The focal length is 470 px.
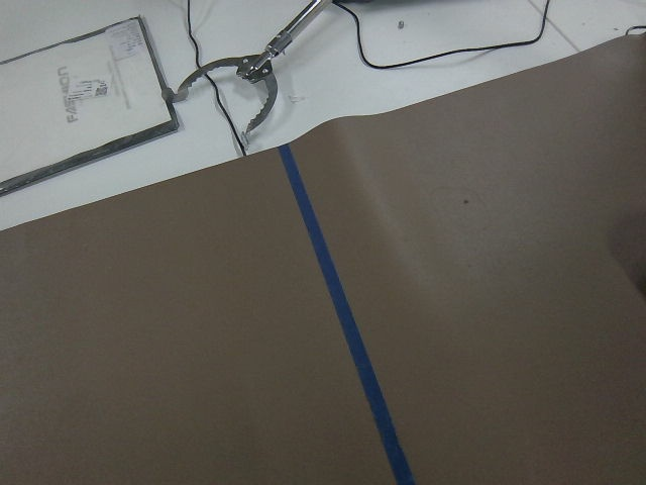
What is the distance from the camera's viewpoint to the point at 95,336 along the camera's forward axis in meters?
0.343

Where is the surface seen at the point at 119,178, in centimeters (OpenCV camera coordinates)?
(-24.3, -8.0, 56.0)

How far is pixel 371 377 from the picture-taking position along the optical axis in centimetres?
30.9

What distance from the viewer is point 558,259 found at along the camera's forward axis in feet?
1.113

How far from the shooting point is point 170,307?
350 mm

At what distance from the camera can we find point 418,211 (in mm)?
372

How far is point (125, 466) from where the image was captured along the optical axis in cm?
29.5

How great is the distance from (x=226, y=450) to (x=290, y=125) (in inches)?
15.57

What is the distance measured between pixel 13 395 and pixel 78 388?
0.047 m

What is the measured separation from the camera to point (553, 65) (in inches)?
17.33

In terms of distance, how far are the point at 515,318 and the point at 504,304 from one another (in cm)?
1.2

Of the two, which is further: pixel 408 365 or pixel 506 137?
pixel 506 137

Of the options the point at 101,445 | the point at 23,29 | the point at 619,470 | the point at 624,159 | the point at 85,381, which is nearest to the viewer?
the point at 619,470

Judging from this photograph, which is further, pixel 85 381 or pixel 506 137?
pixel 506 137

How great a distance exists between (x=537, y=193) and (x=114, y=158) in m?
0.478

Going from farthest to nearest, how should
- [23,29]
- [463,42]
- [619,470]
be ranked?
[23,29] > [463,42] > [619,470]

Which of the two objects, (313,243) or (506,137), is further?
(506,137)

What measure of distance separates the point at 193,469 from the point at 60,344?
0.460 ft

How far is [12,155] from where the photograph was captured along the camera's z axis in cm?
59.5

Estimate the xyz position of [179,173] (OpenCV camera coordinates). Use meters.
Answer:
(-0.171, -0.085, 0.557)

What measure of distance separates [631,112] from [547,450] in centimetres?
29.8

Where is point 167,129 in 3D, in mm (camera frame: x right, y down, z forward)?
(-197, -145, 590)

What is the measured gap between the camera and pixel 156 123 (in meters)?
0.599
